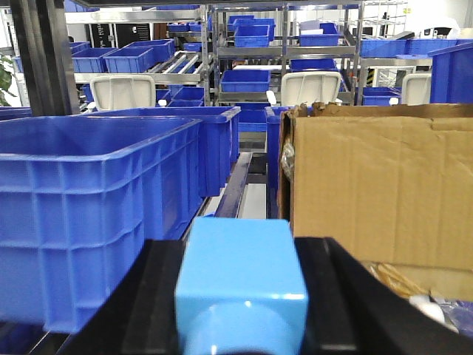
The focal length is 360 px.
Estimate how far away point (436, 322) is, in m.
0.071
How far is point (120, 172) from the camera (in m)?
0.330
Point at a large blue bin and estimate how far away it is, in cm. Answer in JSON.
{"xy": [452, 64], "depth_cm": 92.7}
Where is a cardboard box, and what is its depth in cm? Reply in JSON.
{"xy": [381, 184], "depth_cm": 38.9}
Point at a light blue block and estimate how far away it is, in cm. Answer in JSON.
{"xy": [242, 299], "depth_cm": 8.0}
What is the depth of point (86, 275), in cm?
32.7
